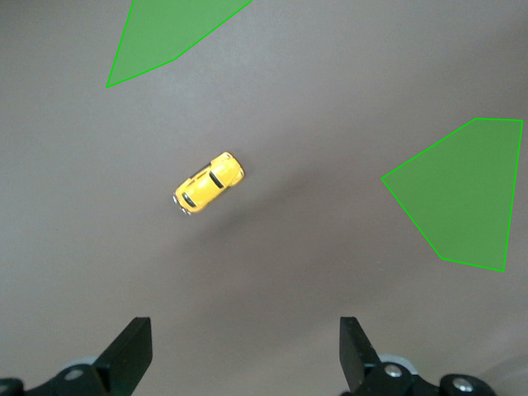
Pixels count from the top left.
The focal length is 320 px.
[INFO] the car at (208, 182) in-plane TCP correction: 0.073 m left; 0.063 m up.
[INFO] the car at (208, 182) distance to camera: 0.456 m.
